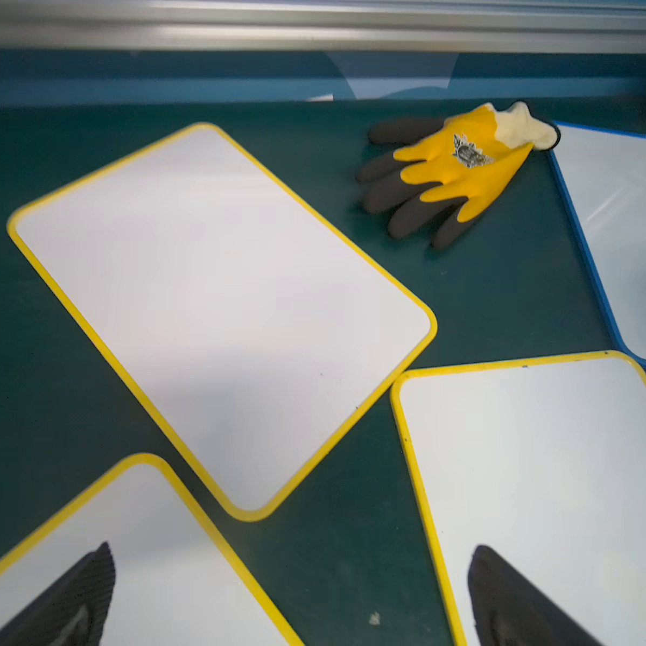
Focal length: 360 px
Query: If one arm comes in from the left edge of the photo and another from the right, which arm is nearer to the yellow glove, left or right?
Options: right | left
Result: right
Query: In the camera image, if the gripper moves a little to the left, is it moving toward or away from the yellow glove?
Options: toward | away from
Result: away from
